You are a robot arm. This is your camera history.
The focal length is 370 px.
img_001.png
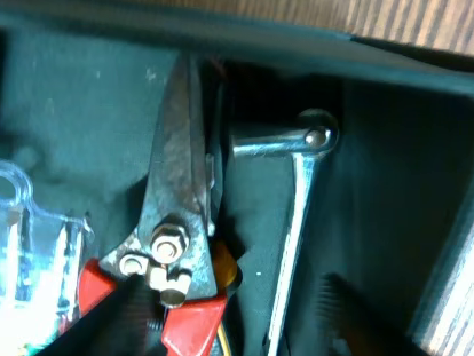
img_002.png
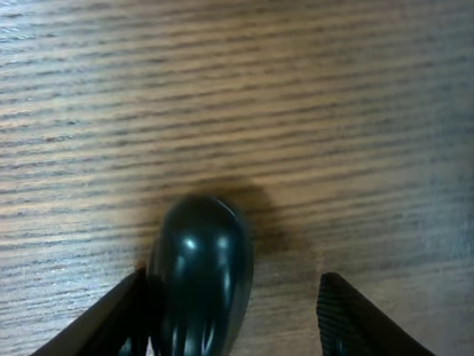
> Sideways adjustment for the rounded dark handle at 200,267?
Left by 7 mm
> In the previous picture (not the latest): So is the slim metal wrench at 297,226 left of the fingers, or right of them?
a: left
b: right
b: right
